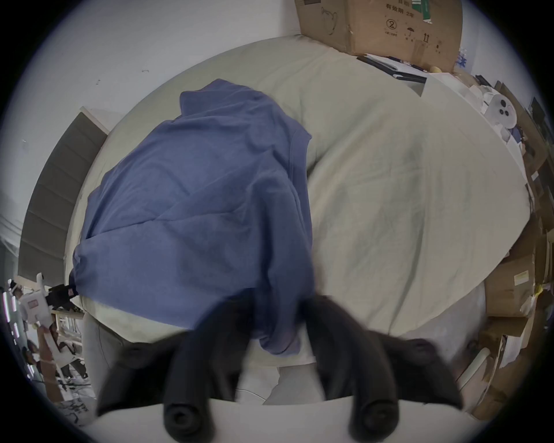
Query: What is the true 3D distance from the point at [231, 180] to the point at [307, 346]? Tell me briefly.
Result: Close to 17.2 cm.
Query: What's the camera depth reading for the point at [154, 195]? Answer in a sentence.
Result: It's about 18.4 cm away.
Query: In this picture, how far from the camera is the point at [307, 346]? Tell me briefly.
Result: Maybe 11.0 cm.
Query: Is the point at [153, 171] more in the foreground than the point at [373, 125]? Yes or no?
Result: No
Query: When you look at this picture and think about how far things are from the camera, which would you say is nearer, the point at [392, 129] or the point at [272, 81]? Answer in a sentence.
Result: Pretty sure it's the point at [392, 129].
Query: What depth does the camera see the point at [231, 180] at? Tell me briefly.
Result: Somewhere near 16.4 cm.
